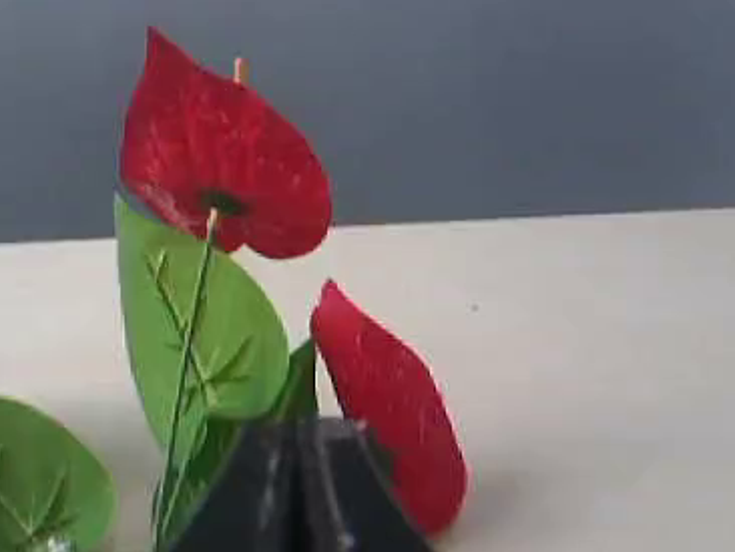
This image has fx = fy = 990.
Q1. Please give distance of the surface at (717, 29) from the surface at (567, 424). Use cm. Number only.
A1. 56.3

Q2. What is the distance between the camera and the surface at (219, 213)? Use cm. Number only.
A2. 39.4

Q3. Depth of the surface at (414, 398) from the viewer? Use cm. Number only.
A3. 42.0

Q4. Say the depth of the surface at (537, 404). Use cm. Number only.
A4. 50.7

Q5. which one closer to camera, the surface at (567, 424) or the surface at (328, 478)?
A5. surface at (328, 478)

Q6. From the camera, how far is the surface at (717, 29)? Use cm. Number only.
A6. 91.7

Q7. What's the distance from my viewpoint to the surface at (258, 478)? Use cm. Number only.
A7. 9.9

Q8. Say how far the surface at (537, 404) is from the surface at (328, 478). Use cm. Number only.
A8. 41.9

